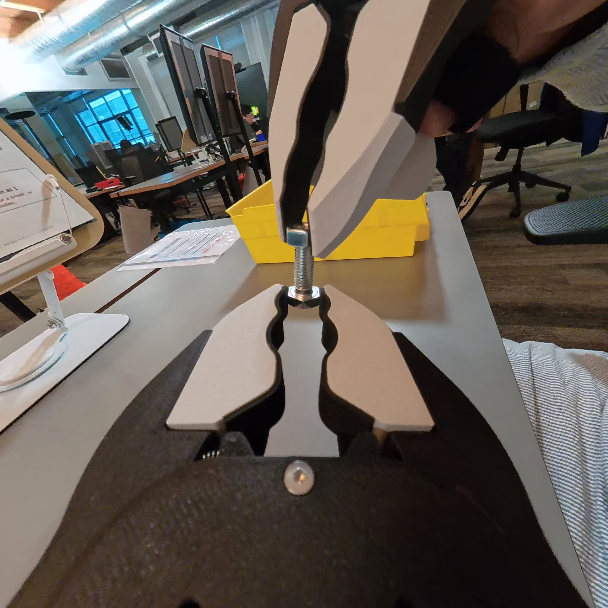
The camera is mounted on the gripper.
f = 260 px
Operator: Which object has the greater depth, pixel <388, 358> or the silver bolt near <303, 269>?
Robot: The silver bolt near <303, 269>
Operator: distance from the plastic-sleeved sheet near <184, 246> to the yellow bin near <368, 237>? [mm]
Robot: 484 mm
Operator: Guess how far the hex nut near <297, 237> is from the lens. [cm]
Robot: 11.2 cm
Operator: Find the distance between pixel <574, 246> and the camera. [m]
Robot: 1.437 m
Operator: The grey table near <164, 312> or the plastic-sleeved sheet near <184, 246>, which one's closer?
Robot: The grey table
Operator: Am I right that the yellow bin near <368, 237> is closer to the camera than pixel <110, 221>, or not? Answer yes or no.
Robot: Yes
